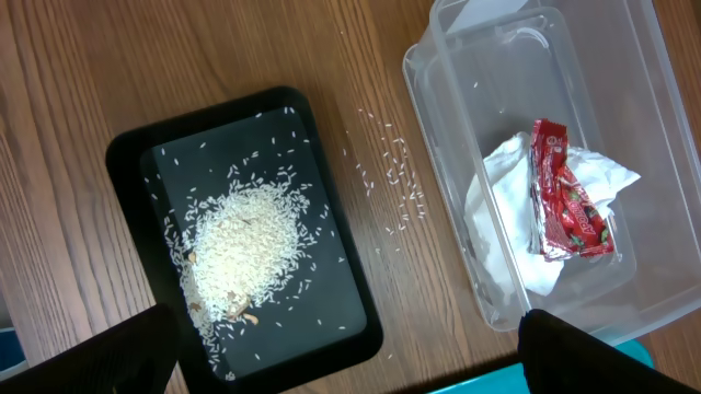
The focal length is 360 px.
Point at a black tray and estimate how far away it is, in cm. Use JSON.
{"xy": [305, 349], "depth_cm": 36.9}
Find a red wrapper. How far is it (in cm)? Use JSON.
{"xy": [571, 231], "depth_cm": 33.2}
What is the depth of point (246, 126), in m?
0.36
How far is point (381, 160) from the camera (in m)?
0.38
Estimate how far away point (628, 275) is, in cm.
40.0
